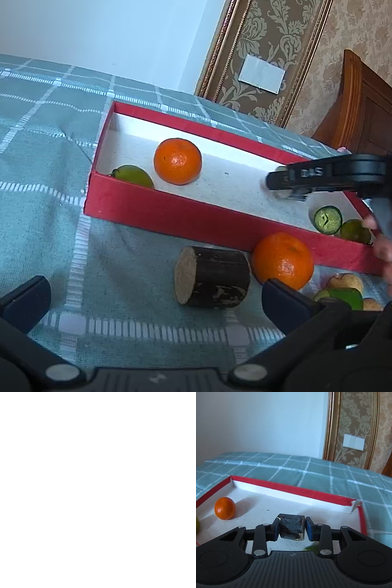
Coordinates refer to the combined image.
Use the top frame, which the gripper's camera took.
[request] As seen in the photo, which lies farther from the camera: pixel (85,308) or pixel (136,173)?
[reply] Probably pixel (136,173).
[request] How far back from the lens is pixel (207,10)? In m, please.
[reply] 0.837 m, roughly.
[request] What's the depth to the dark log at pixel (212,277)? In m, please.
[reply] I'd estimate 0.164 m.
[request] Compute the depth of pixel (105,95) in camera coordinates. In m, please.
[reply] Depth: 0.481 m.
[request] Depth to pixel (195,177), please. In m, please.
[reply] Its depth is about 0.294 m.
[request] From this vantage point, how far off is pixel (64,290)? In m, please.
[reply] Pixel (64,290) sits about 0.151 m away.
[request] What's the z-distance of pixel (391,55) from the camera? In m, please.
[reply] Looks like 1.305 m.
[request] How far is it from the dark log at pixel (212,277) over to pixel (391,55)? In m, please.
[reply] Somewhere around 1.703 m.
